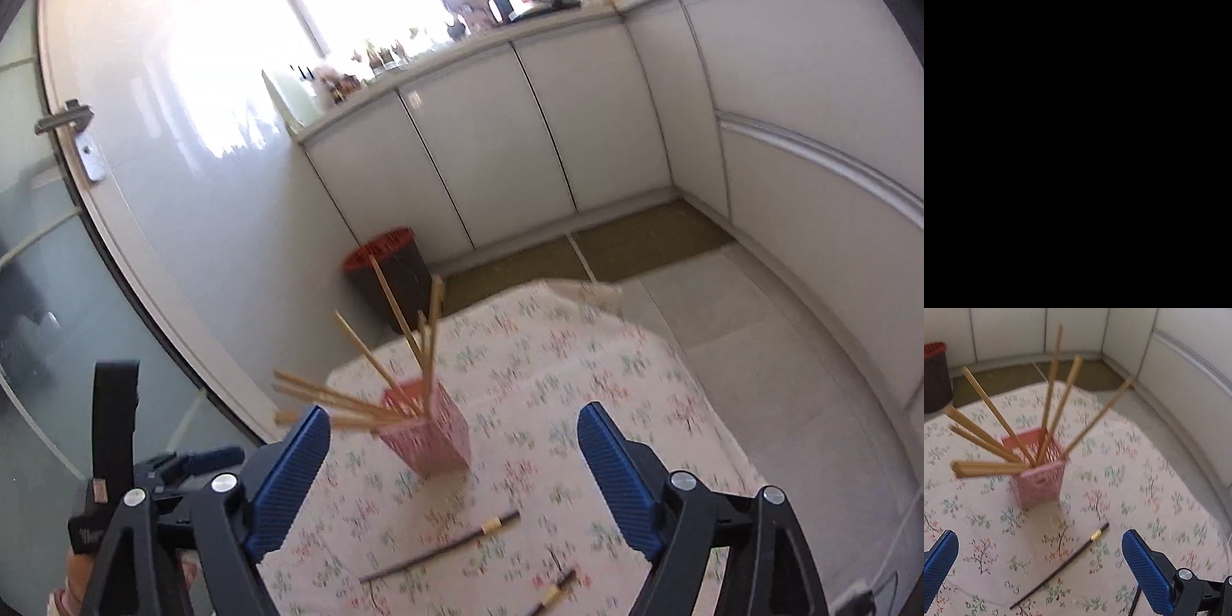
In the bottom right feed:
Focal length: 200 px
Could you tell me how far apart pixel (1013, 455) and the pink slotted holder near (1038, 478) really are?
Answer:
1.8 inches
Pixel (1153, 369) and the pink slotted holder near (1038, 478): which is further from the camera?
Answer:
pixel (1153, 369)
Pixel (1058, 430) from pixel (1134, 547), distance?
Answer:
14.4 inches
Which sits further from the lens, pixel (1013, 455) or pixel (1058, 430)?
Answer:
pixel (1058, 430)
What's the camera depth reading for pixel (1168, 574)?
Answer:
2.7 inches
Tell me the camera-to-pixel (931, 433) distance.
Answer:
14.4 inches
